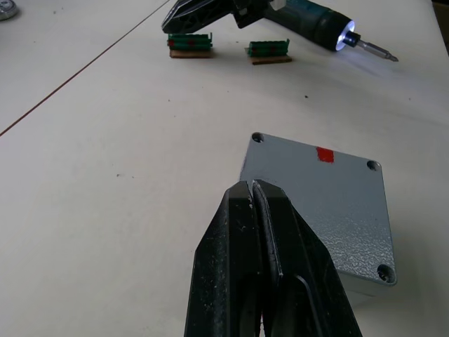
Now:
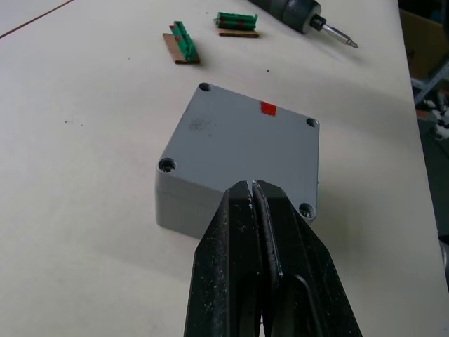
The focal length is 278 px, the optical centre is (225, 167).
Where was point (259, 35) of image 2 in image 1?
[292, 59]
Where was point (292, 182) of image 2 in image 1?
[367, 242]
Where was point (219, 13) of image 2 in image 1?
[251, 43]
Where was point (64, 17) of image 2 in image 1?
[104, 65]
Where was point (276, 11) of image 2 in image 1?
[306, 32]
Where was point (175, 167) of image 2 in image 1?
hidden
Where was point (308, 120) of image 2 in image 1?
[368, 163]
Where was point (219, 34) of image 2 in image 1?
[253, 63]
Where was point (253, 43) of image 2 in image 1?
[287, 68]
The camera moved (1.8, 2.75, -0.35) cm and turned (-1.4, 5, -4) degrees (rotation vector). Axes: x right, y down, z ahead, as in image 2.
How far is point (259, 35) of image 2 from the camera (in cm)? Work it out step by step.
In image 1: (292, 59)
Lens distortion: small
Without the rotation = (292, 59) rotated by (1.4, -5, 4) degrees = (275, 57)
Disparity in y = 57 - 35 = 22 px
Pixels from centre = 57 - 167 = -110 px
Depth = (focal length * move down - pixels from centre * move ahead) / disparity = (278 * 2.75 - (-110) * (-0.35)) / 22 = (764.5 - 38.5) / 22 = 726 / 22 = 33.0 cm
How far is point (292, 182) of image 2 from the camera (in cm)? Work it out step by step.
In image 1: (367, 242)
Lens distortion: small
Without the rotation = (367, 242) rotated by (1.4, -5, 4) degrees = (332, 240)
Disparity in y = 240 - 182 = 58 px
Pixels from centre = 240 - 167 = 73 px
Depth = (focal length * move down - pixels from centre * move ahead) / disparity = (278 * 2.75 - 73 * (-0.35)) / 58 = (764.5 - (-25.55)) / 58 = 790.05 / 58 = 13.6 cm
